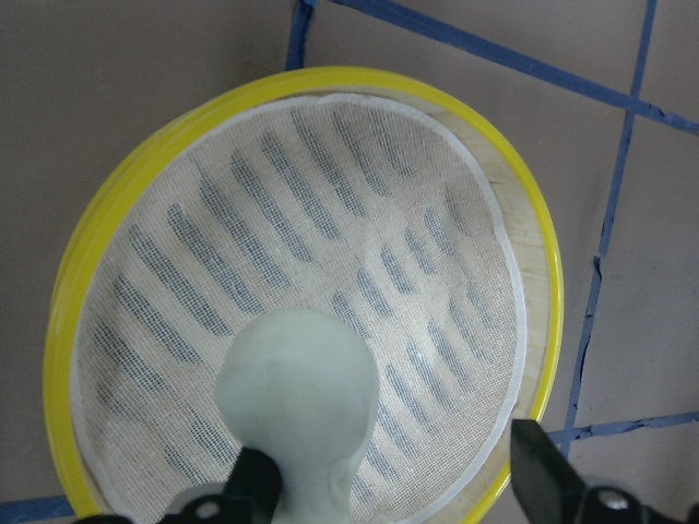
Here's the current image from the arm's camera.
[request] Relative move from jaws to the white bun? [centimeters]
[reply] Left 2.9 centimetres; up 0.8 centimetres; forward 0.8 centimetres
